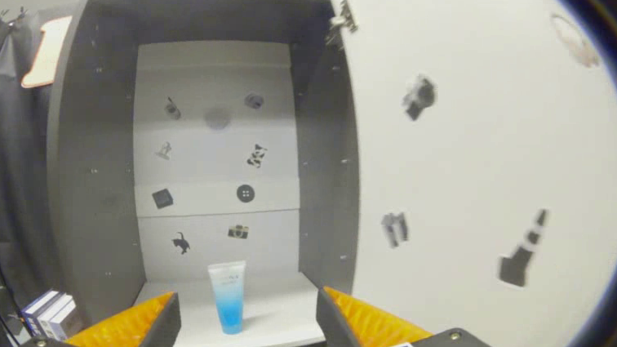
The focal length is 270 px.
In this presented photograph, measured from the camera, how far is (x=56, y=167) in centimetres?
17.4

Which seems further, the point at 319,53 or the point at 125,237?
the point at 319,53

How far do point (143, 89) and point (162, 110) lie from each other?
76 millimetres

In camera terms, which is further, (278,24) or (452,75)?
(278,24)

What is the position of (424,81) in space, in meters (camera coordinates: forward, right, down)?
(0.215, 0.110, -0.095)

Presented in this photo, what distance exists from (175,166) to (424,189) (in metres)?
0.453

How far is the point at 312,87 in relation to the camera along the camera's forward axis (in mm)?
479

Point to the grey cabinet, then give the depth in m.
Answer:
(87, 156), 0.248 m

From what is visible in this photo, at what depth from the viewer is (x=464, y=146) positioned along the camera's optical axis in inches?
7.26

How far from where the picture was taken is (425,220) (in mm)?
224

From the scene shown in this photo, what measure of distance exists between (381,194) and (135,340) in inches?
10.51

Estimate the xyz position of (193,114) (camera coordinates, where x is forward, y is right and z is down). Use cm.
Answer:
(50.5, -23.1, -14.4)

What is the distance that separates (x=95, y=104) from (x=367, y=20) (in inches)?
14.67

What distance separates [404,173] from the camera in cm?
25.3

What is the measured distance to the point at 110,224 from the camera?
0.306m

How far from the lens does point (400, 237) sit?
0.254 metres

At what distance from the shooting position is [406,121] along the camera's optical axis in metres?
0.246
